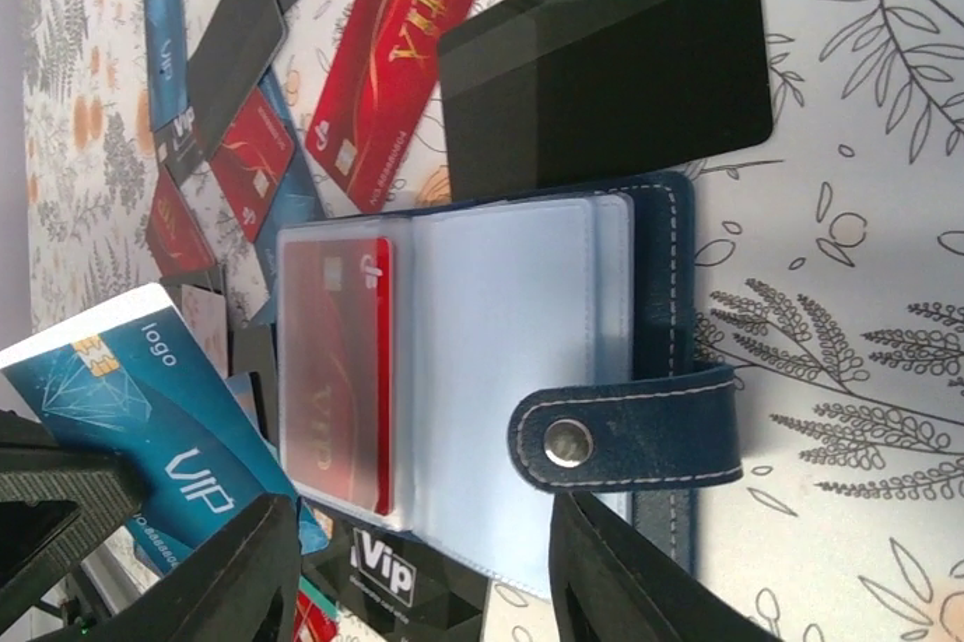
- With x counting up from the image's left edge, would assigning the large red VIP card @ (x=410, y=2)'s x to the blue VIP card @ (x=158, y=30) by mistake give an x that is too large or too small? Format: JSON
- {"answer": "too large"}
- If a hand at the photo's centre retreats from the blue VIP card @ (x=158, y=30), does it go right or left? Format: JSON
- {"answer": "right"}
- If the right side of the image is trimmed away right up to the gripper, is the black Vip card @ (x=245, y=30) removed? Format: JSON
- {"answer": "no"}
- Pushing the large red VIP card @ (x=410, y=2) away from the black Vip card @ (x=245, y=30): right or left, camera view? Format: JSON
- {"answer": "right"}
